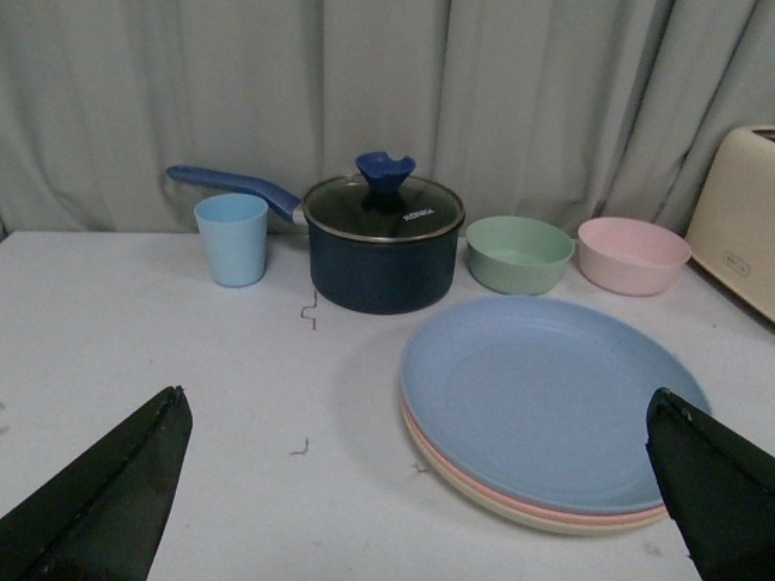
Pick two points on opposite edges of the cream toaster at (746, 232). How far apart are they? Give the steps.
Actual size ≈ 18.9 cm
Edge pixels: (746, 128), (746, 301)
Apparent size = 301 - 128 = 173 px
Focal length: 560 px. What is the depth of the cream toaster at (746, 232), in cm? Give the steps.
Distance = focal length × actual size / apparent size = 560 × 18.9 / 173 = 61.2 cm
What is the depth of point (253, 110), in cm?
60.8
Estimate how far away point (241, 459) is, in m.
0.408
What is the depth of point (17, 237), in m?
0.715
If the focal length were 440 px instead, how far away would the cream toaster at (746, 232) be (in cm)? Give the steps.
Distance = focal length × actual size / apparent size = 440 × 18.9 / 173 = 48.1 cm
